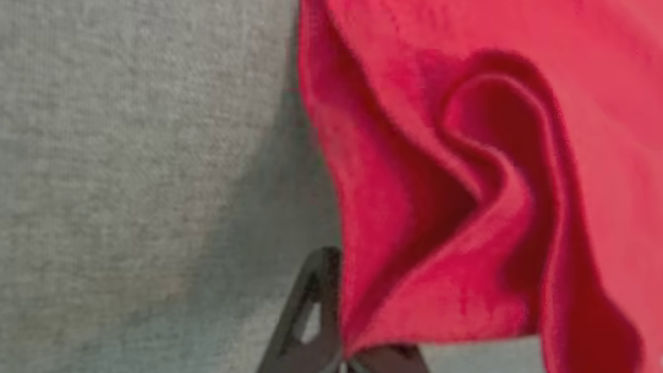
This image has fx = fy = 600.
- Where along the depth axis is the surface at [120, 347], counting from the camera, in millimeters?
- around 101 millimeters
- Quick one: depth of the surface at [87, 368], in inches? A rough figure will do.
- around 4 inches
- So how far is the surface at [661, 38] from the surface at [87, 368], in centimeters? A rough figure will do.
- around 19 centimeters
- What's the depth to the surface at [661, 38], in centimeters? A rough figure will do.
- around 19 centimeters
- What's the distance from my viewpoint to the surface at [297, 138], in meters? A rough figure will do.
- around 0.11 meters
